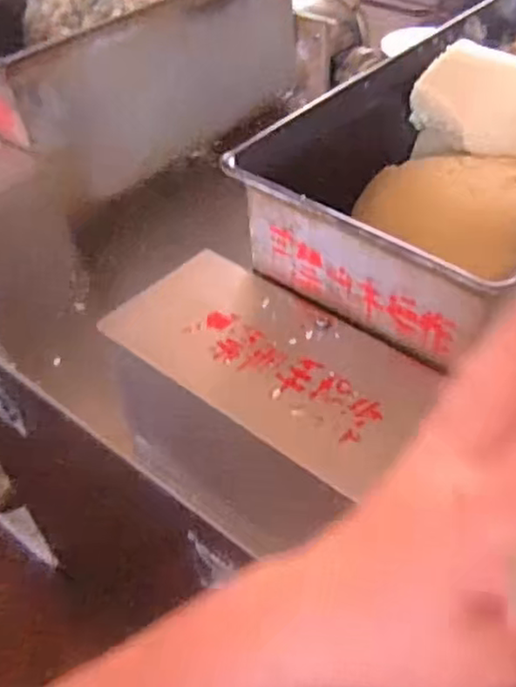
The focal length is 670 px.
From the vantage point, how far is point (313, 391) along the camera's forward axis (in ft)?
1.526

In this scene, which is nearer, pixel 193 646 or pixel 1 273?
pixel 193 646

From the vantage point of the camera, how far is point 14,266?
80.2 centimetres

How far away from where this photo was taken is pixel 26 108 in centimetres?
71.5

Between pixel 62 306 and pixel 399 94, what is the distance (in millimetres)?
493

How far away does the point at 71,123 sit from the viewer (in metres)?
0.770

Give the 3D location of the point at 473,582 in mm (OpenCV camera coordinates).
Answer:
(68, 74, 202)

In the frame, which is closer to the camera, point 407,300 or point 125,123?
point 407,300

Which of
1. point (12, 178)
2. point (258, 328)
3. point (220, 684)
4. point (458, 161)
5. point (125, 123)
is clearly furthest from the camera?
point (125, 123)

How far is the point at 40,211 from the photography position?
0.798m

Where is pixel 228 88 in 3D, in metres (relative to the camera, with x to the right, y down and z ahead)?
(-0.037, -0.358, 0.942)

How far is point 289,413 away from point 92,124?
0.501 meters

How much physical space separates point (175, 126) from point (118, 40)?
0.519ft

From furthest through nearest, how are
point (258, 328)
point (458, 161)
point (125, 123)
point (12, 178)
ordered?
point (125, 123), point (12, 178), point (458, 161), point (258, 328)

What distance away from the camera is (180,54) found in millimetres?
842

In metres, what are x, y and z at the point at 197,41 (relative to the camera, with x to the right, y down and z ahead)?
(-0.073, -0.383, 0.854)

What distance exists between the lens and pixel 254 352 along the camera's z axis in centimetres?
49.2

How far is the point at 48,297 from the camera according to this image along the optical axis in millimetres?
854

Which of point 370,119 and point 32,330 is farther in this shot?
point 32,330

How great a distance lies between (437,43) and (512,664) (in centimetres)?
62.1

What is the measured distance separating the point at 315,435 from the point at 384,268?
0.125 metres

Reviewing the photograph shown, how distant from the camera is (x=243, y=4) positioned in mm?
875

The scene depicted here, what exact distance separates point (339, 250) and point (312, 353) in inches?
3.09
